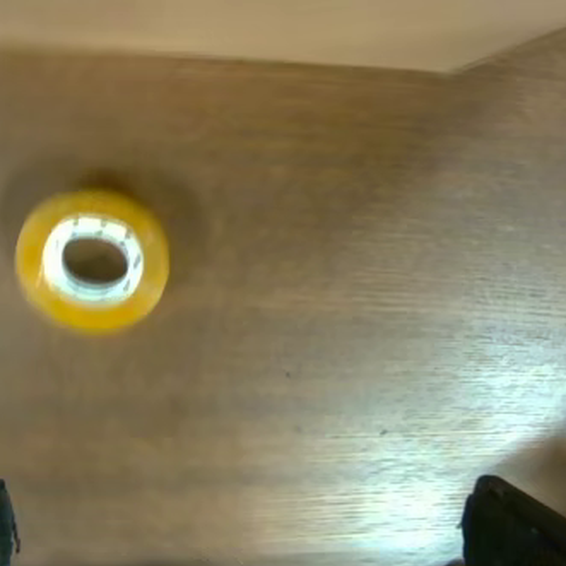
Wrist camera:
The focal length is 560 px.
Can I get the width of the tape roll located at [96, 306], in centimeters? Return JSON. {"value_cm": 5.7}
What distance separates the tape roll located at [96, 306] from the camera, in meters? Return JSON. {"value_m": 0.216}
